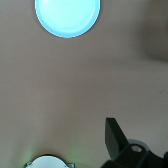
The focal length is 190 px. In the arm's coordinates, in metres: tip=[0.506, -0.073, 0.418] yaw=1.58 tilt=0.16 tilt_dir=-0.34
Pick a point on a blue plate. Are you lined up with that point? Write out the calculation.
Blue plate: pixel (67, 4)
Going straight down, the gripper lands at: (66, 45)
Gap right in the picture ≈ 0.006 m
Gap up in the picture ≈ 0.124 m
Picture right, in the arm's axes = (cos(yaw), sin(yaw)) = (cos(1.58), sin(1.58)) = (-0.009, 1.000)
Picture up, in the arm's axes = (-sin(yaw), cos(yaw)) = (-1.000, -0.009)
Move = gap right × picture right + gap up × picture up = 0.006 × (-0.009, 1.000) + 0.124 × (-1.000, -0.009) = (-0.124, 0.005) m
Goal = tip + move = (0.506, -0.073) + (-0.124, 0.005) = (0.382, -0.068) m
Length of the move = √((-0.124)² + 0.005²) = 0.124 m
Lined up (within 0.02 m)? 0.124 ≥ 0.02, so no
